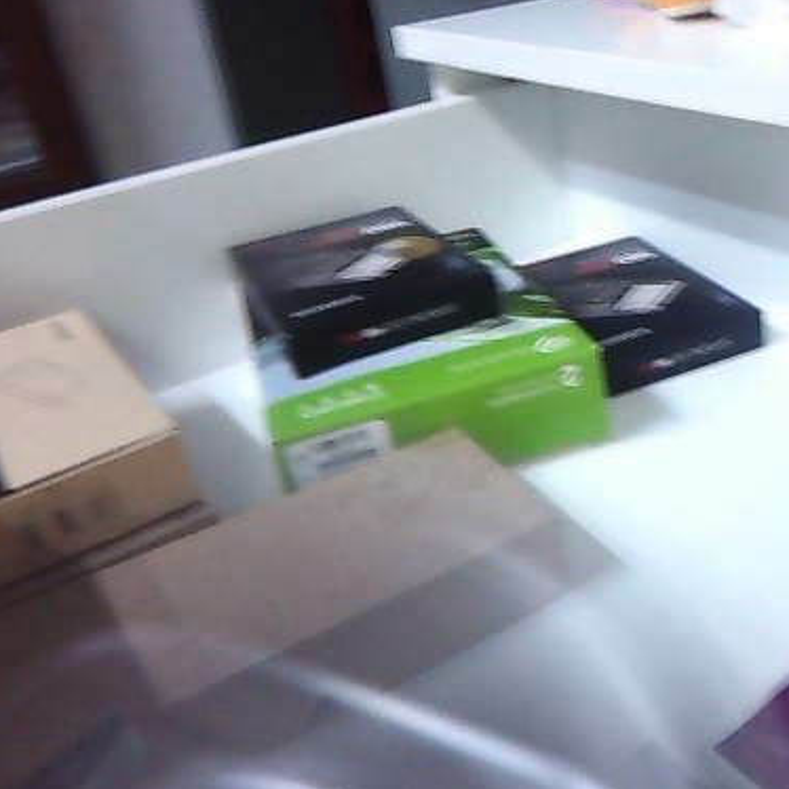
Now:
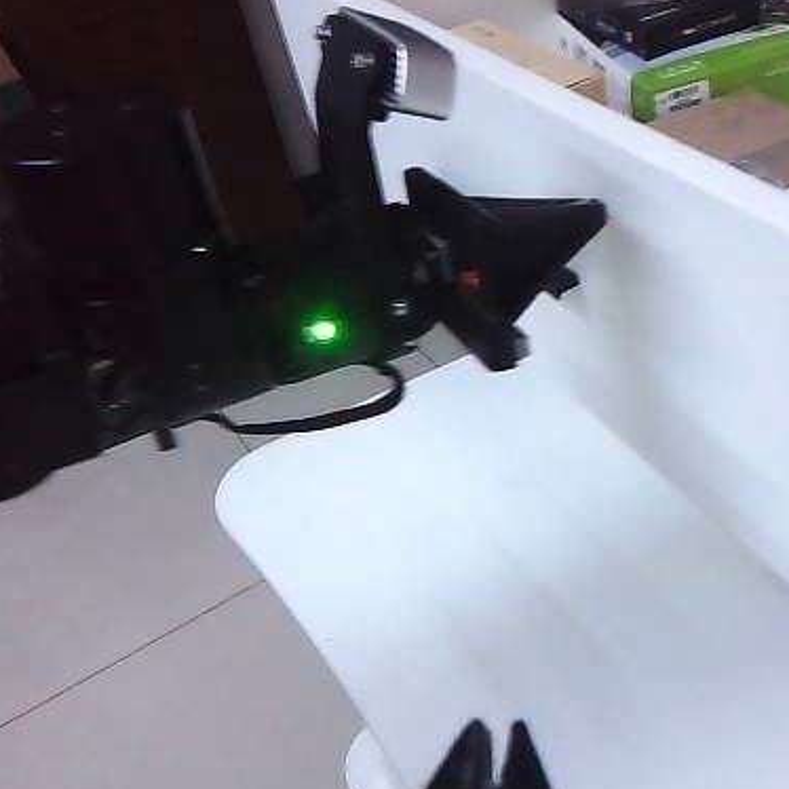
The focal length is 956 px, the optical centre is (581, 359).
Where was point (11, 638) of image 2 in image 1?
out of view
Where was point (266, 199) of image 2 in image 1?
hidden
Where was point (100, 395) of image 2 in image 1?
moved
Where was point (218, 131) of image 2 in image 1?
hidden
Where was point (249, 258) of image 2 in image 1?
moved
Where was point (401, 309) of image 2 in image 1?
out of view
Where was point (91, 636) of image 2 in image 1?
out of view
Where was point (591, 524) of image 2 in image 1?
out of view
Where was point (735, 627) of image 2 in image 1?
out of view
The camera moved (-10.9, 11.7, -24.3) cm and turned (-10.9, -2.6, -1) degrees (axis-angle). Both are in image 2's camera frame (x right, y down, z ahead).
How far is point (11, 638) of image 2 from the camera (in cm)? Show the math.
Match in image 1: out of view, so can't triangulate
Estimated depth ≈ 166.2 cm
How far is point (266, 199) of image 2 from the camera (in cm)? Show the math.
Match in image 1: hidden, so can't triangulate
Estimated depth ≈ 247.0 cm
